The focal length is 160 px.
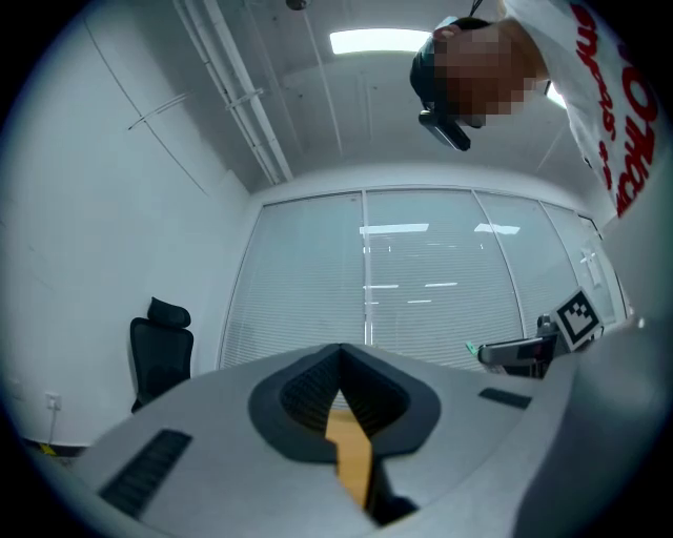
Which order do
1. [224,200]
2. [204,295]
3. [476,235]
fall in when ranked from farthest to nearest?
[224,200], [204,295], [476,235]

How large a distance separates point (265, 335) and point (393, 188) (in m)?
1.586

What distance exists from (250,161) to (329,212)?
1389mm

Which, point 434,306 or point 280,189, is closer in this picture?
point 434,306

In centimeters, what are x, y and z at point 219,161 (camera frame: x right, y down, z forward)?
(-117.6, -105.8, 119.6)

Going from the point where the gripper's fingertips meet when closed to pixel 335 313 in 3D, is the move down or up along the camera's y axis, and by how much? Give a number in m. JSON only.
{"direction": "down", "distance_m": 0.240}

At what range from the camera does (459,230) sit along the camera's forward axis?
1.050 meters

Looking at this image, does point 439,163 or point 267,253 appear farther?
point 439,163

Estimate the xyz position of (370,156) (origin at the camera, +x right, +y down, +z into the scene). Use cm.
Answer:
(39.5, -131.4, 163.6)

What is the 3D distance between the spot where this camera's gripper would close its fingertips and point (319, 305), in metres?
0.933

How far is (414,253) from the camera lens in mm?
1044

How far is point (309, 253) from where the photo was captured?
119.5 cm

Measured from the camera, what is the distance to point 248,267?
4.085 ft

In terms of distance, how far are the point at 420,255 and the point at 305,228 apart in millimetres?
925

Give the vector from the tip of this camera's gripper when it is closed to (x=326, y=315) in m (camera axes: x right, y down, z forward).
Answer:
(-0.075, 0.255, 0.864)

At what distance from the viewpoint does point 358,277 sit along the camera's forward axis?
41.20 inches

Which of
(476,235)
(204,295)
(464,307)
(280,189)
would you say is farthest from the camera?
(280,189)

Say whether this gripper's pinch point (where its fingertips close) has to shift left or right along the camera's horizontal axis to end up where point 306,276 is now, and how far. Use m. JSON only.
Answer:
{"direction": "left", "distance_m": 0.226}

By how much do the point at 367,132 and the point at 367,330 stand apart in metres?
2.315

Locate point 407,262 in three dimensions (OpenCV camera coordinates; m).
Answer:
(0.478, -0.033, 1.029)

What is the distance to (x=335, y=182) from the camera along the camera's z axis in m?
1.499

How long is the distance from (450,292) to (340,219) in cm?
98.7

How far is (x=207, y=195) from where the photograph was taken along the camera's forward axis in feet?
3.714

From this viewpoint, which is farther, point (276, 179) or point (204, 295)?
point (276, 179)

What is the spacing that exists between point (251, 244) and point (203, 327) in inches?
33.16

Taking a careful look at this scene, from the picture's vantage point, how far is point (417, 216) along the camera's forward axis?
1.168m

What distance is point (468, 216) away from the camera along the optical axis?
1.084 m
